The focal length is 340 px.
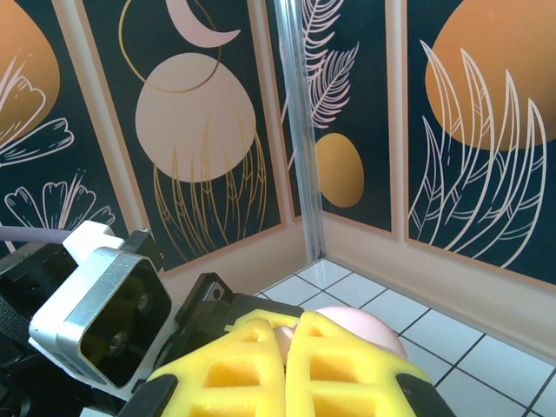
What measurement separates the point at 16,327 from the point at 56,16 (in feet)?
1.787

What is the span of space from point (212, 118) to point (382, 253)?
0.474 m

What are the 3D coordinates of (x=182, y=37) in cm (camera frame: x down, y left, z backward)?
(-32.7, 18.0, -63.9)

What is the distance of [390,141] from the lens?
0.658m

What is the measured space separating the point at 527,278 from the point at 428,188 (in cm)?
20.8

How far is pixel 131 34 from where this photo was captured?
590mm

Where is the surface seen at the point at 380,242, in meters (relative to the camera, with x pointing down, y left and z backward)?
(0.069, -0.229, -0.768)

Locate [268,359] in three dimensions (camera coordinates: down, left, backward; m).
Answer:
(0.029, 0.002, -0.069)

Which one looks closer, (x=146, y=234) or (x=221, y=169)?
(x=146, y=234)

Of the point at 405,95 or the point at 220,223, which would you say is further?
the point at 220,223

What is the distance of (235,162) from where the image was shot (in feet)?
2.513

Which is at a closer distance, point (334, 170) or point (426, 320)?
point (426, 320)

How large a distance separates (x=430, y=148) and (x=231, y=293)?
513mm

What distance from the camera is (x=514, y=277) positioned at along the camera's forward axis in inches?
21.56

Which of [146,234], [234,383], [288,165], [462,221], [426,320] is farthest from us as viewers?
[288,165]

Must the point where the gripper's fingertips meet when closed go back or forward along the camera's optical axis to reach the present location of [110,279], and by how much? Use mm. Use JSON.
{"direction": "forward", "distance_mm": 33}

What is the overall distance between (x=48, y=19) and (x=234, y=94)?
33.6 centimetres

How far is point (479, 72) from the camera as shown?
49.3cm

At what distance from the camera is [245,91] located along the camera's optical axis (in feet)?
2.429

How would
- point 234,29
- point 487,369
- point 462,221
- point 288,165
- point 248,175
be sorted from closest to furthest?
point 487,369
point 462,221
point 234,29
point 248,175
point 288,165

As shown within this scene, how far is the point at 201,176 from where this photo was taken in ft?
2.381

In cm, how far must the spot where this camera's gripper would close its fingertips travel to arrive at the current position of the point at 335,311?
5.4

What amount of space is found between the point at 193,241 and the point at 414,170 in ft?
1.552

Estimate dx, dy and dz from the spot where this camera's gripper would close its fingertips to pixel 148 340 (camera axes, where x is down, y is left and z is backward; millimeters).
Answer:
(20, 57, -52)

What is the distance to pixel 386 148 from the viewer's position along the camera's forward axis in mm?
671

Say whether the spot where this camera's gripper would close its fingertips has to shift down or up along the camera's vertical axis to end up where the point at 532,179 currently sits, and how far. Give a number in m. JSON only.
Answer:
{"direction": "up", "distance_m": 0.081}

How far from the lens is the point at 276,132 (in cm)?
80.8
